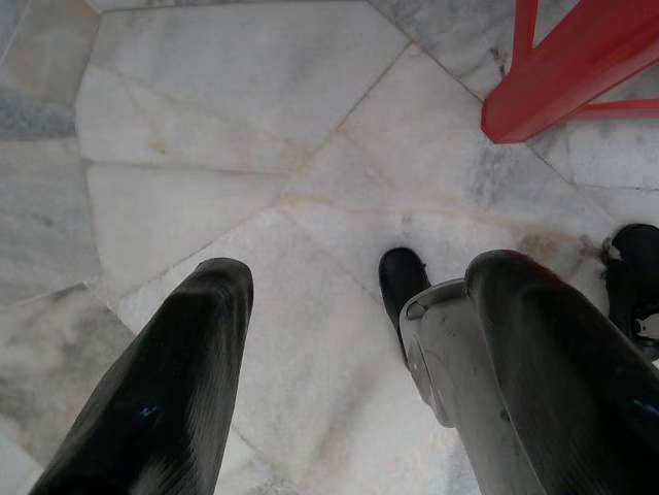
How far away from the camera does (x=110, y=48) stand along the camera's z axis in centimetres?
65.1

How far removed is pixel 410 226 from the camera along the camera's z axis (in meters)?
0.626

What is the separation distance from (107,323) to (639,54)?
75.3 centimetres

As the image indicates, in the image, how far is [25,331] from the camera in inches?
27.81

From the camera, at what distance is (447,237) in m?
0.623

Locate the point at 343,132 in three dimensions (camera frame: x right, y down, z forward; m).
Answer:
(0.017, -0.171, 0.625)

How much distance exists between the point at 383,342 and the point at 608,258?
1.141ft

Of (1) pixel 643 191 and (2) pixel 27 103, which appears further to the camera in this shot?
(2) pixel 27 103

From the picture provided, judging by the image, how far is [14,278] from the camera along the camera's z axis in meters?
0.701

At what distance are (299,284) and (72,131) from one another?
43.9 cm

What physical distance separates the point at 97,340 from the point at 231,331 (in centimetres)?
72.4

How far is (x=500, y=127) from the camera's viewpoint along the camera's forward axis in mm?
566

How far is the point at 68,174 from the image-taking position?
0.673 metres

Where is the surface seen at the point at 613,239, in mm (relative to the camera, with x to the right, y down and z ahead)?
(409, -10, 602)

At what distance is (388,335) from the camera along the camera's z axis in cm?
63.1

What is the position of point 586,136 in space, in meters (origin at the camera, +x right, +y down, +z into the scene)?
(0.367, -0.159, 0.597)

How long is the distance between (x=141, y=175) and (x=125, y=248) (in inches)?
4.67

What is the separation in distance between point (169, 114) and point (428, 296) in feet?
1.710

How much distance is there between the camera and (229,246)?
2.137 ft

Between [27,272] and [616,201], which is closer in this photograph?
[616,201]
